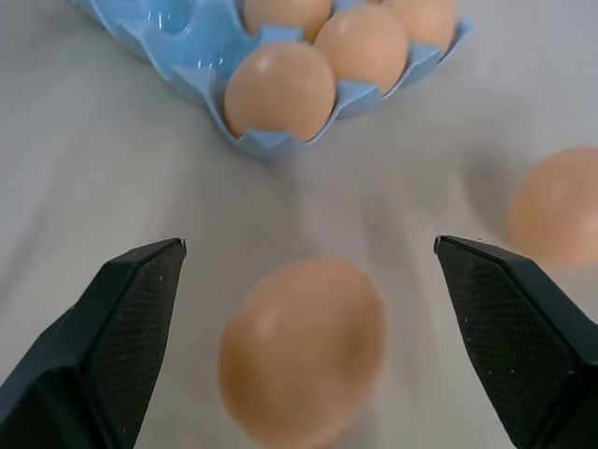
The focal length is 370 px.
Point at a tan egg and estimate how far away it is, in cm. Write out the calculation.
Location: (281, 89)
Endpoints: (227, 86), (334, 94)
Size in the image = √((334 - 227)² + (94 - 86)²) = 107 px
True size ≈ 4.7 cm
Depth = focal length · true size / size in the image = 370 · 4.7 / 107 = 16.3 cm
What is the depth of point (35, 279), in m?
0.137
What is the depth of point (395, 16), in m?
0.172
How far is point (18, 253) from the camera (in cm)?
14.3
